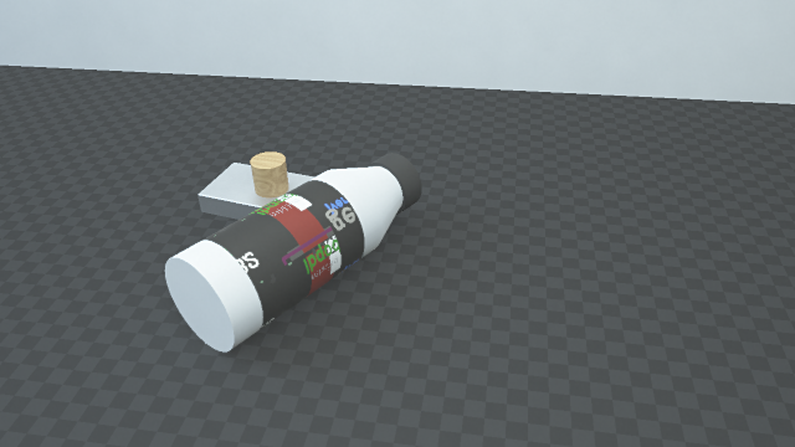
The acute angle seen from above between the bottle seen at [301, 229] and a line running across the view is 50°.
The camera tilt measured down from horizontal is 35°.
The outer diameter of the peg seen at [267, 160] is 0.019m.
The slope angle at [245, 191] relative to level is 0°.
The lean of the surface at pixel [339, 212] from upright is 47°.
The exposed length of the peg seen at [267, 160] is 0.018m.
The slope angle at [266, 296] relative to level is 78°.
